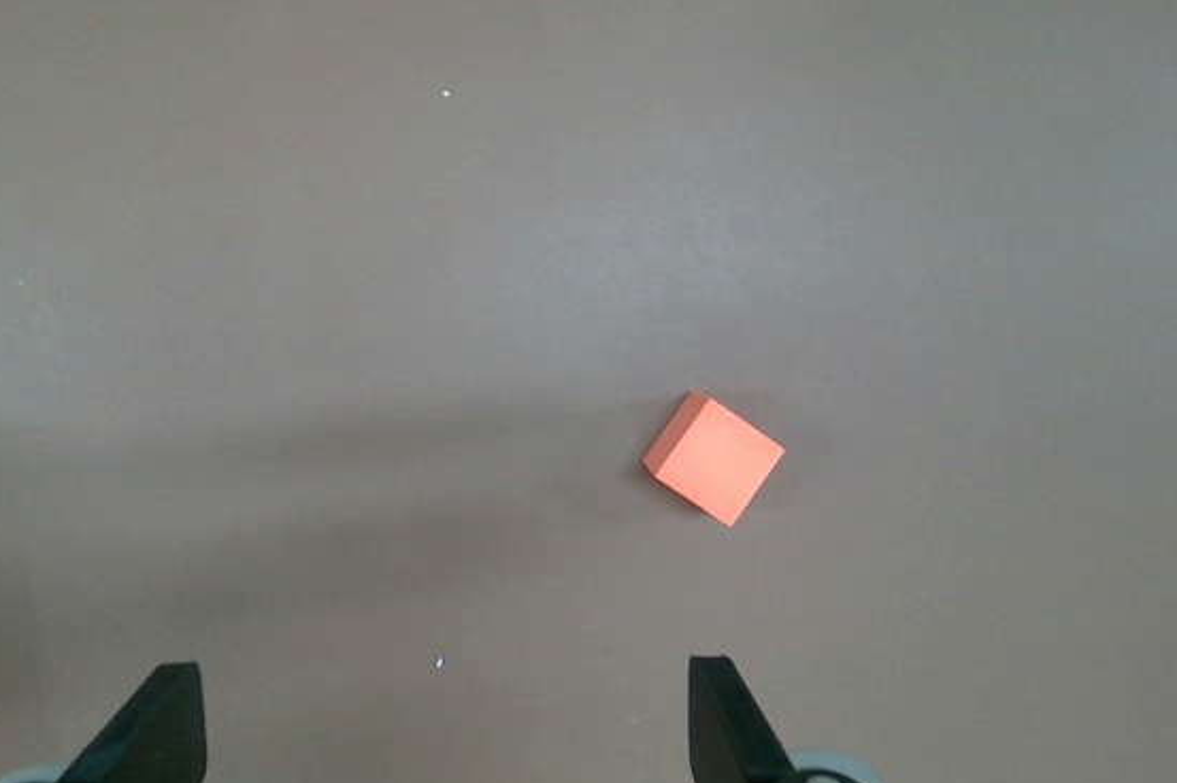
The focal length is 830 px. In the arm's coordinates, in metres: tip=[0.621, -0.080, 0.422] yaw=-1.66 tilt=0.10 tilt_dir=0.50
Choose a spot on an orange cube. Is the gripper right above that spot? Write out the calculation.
Orange cube: at (714, 460)
Where the gripper would land: (514, 437)
Gap right in the image ~ 0.128 m
Gap up in the image ~ -0.010 m
Image right, in the arm's axes = (cos(yaw), sin(yaw)) = (cos(-1.66), sin(-1.66)) = (-0.089, -0.996)
Image up, in the arm's axes = (-sin(yaw), cos(yaw)) = (0.996, -0.089)
Move = gap right * image right + gap up * image up = 0.128 * (-0.089, -0.996) + (-0.010) * (0.996, -0.089) = (-0.021, -0.127) m
Target = tip + move = (0.621, -0.080) + (-0.021, -0.127) = (0.600, -0.207) m
Length of the move = sqrt((-0.021)**2 + (-0.127)**2) = 0.129 m
Lined up (within 0.02 m)? 0.129 >= 0.02, so no
